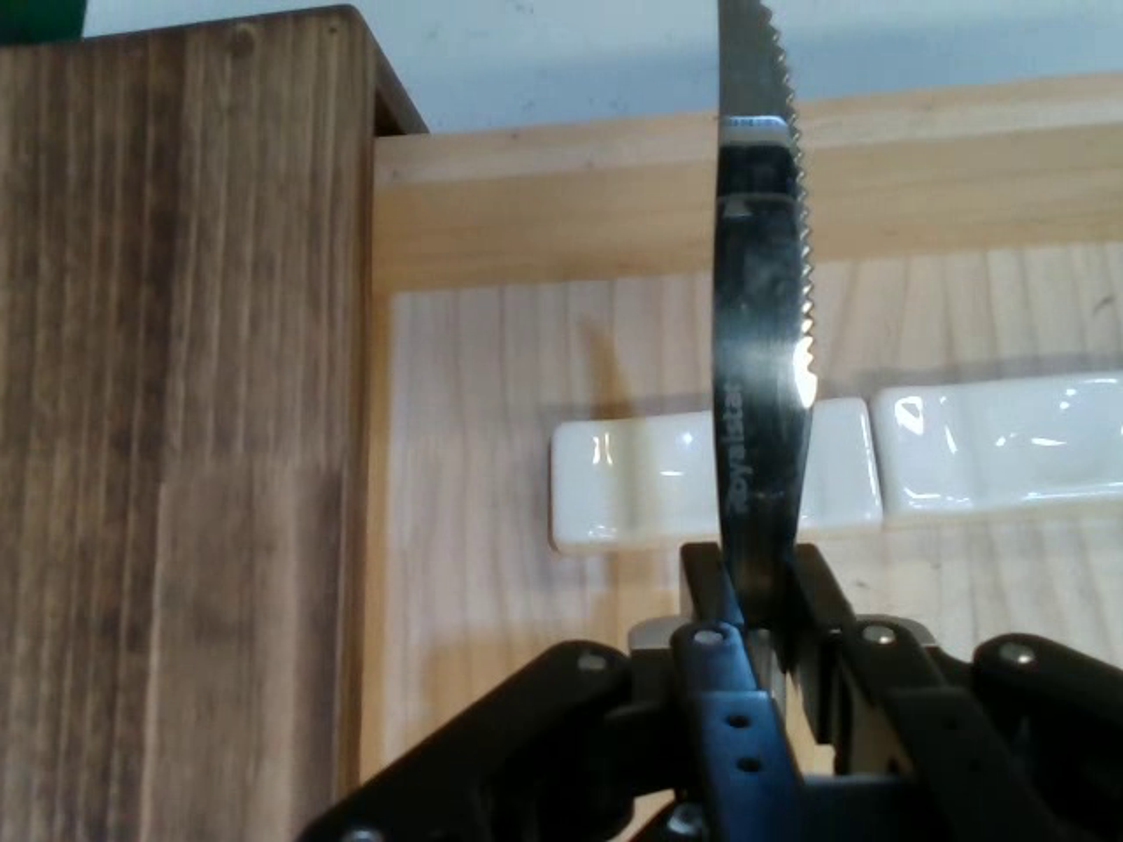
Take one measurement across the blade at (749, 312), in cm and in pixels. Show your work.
Real size ≈ 1.4 cm
Opposite edges: (713, 313), (810, 311)
Size in pixels = √((810 − 713)² + (313 − 311)²) = 97 px
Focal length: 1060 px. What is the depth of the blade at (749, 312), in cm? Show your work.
Distance from the camera = focal length × real size / size in pixels = 1060 × 1.4 / 97 = 15.3 cm
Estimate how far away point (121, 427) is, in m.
0.292
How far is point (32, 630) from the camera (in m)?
0.284
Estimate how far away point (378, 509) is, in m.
0.399
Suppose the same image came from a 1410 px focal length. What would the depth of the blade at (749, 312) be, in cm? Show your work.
Distance from the camera = focal length × real size / size in pixels = 1410 × 1.4 / 97 = 20.4 cm
